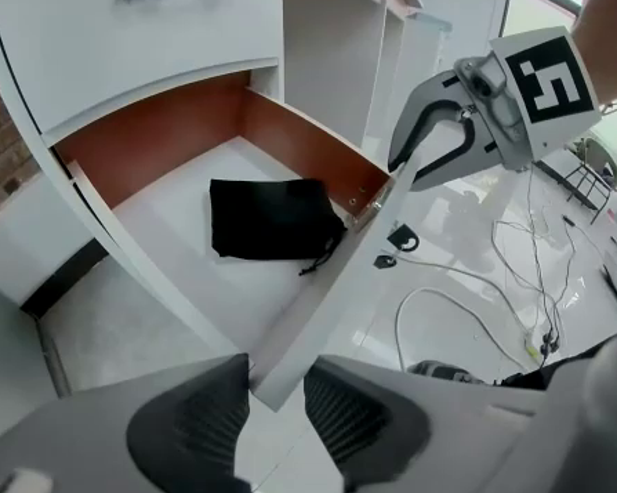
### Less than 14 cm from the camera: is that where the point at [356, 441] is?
yes

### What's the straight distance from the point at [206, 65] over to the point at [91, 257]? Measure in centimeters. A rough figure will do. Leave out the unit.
74

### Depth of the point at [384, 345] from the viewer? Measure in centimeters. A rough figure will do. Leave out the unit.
45

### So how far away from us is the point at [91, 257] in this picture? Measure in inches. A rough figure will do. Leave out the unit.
19

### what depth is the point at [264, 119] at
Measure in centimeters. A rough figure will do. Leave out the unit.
31

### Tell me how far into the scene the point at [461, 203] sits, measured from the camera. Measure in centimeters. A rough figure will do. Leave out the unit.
87

